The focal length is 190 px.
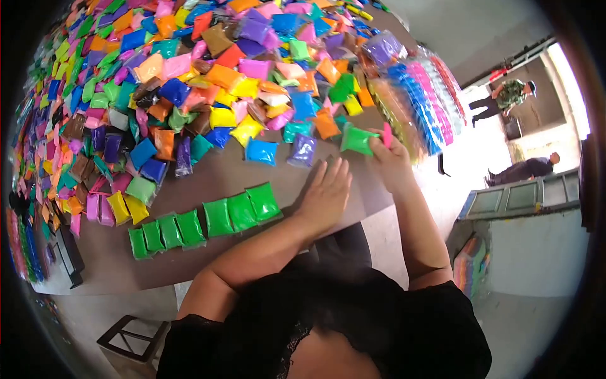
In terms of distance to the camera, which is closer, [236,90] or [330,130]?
[236,90]

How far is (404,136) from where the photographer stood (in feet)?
1.543

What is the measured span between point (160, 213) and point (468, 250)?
89.07 inches

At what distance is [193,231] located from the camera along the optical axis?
1.070 ft

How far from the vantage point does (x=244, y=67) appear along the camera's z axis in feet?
1.085

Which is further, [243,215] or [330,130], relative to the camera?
[330,130]

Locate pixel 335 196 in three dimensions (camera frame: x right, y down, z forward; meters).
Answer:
(0.069, 0.026, 0.374)

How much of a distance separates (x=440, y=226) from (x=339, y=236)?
1450 mm

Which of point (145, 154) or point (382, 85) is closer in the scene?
point (145, 154)

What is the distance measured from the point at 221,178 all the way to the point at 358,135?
273 mm

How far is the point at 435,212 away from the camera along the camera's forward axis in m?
1.446

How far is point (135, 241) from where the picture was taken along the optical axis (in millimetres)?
277

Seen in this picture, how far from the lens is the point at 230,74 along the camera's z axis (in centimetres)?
31.7

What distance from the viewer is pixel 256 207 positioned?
1.215 feet

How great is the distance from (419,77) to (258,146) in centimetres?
48.2

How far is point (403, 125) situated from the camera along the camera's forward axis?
458 millimetres

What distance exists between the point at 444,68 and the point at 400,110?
0.315 metres

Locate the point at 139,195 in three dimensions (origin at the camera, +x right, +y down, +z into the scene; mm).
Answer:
(-323, 24, 289)

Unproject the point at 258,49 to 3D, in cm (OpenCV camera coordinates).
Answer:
(-8.4, -27.3, 32.1)

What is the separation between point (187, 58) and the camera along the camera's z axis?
27.8 cm

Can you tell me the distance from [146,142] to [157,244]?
20.6cm
